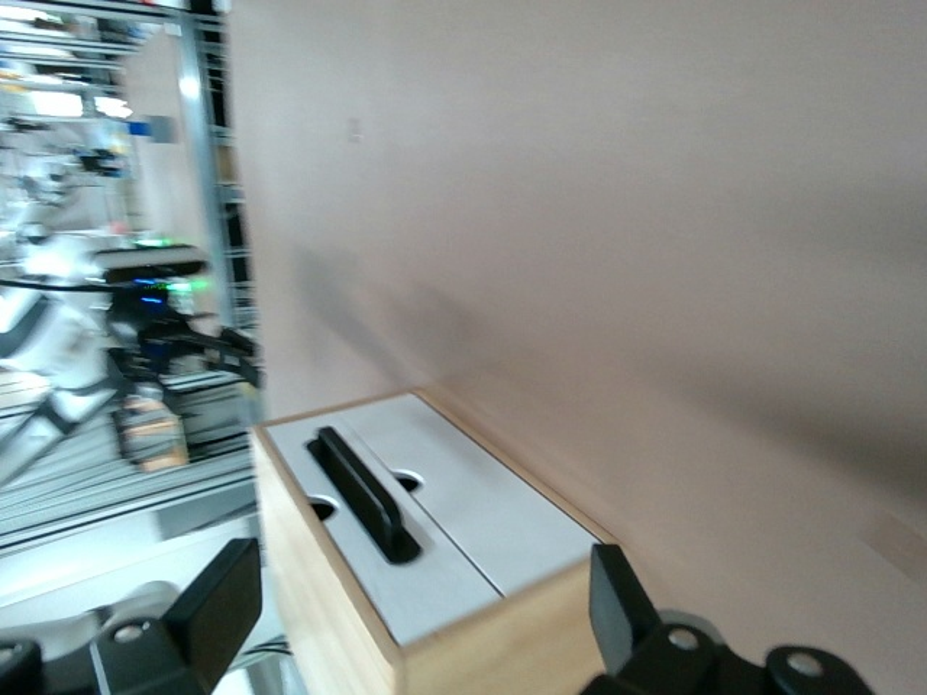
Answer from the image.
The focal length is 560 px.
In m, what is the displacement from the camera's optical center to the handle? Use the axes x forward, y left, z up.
(0.477, 0.092, -0.116)
